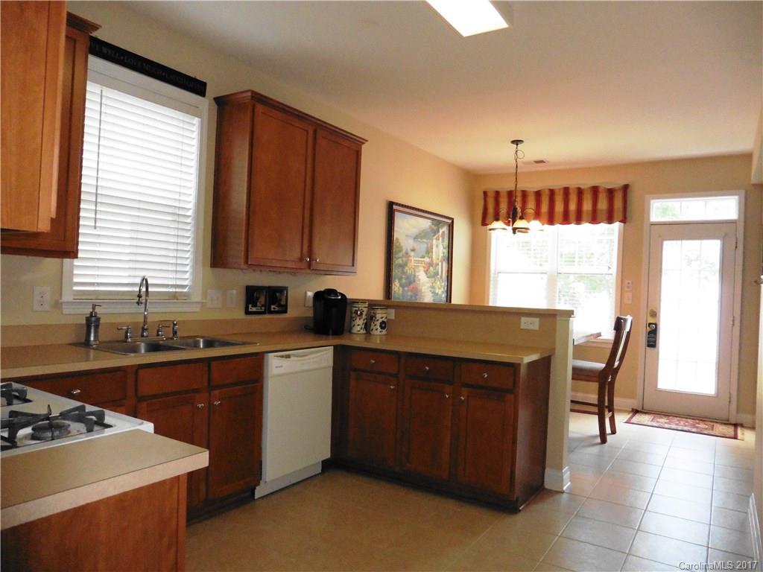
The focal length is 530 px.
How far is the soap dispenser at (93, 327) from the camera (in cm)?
269.2
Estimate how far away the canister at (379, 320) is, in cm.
403.2
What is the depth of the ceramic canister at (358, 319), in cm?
403.7
